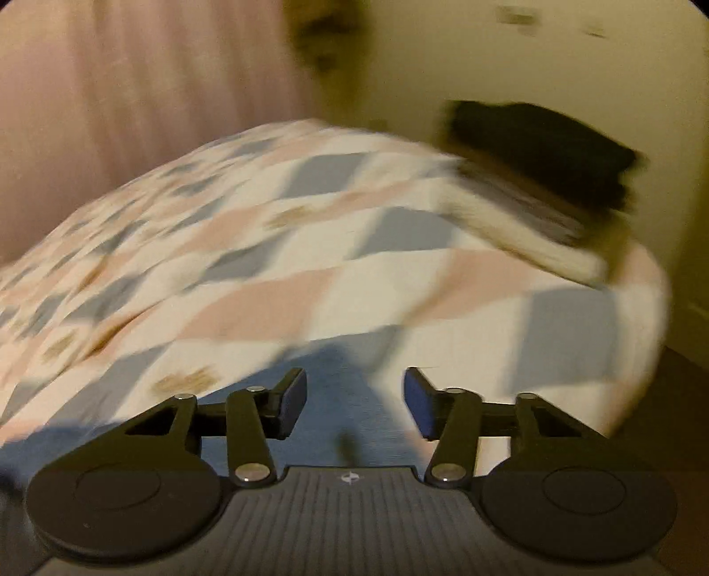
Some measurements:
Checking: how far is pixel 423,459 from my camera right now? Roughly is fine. 19 centimeters.
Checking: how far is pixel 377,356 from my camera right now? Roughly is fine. 30 centimeters.
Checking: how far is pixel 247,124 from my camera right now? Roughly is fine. 166 centimeters.
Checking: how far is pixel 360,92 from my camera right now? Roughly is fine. 188 centimeters.
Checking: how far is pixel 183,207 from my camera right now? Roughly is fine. 70 centimeters.
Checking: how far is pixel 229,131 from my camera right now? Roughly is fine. 162 centimeters.
